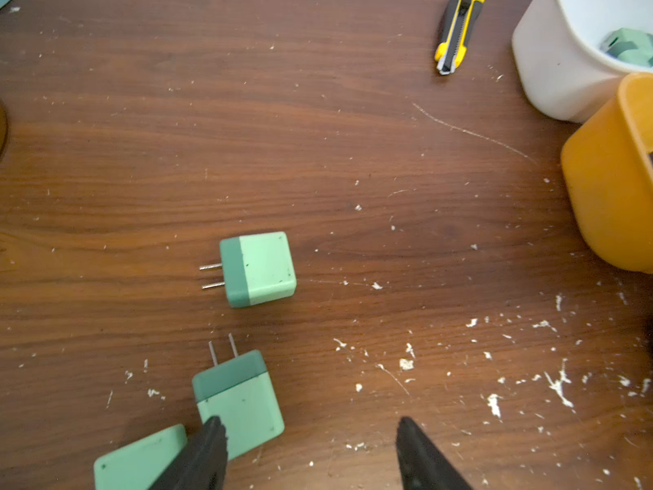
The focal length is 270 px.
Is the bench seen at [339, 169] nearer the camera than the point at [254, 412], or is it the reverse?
The point at [254, 412]
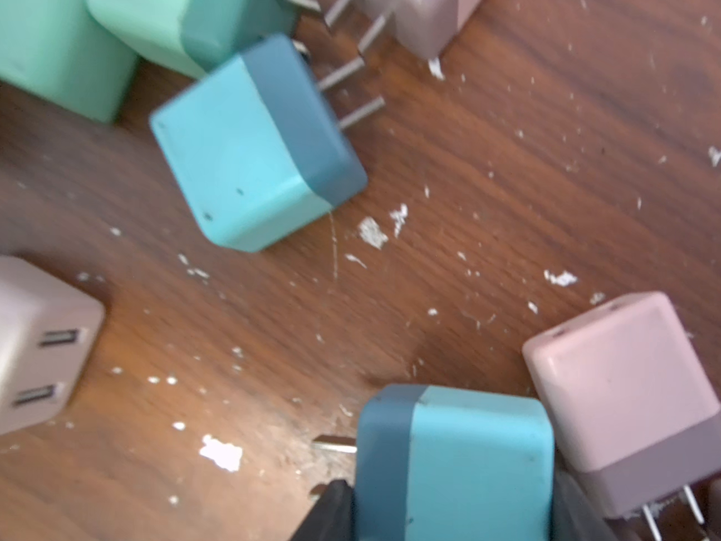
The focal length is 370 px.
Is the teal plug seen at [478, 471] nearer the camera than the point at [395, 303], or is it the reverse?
The teal plug seen at [478, 471]
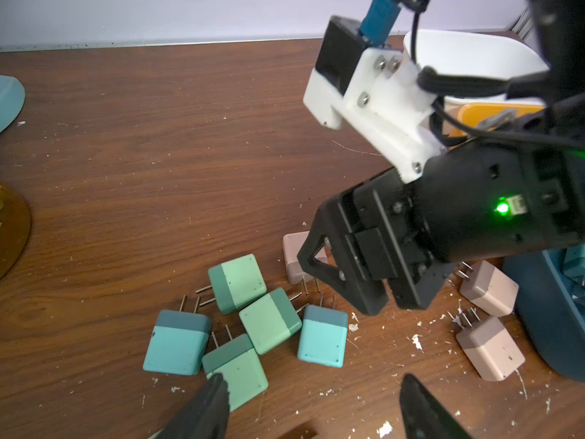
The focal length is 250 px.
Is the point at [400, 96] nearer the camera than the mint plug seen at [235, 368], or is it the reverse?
The point at [400, 96]
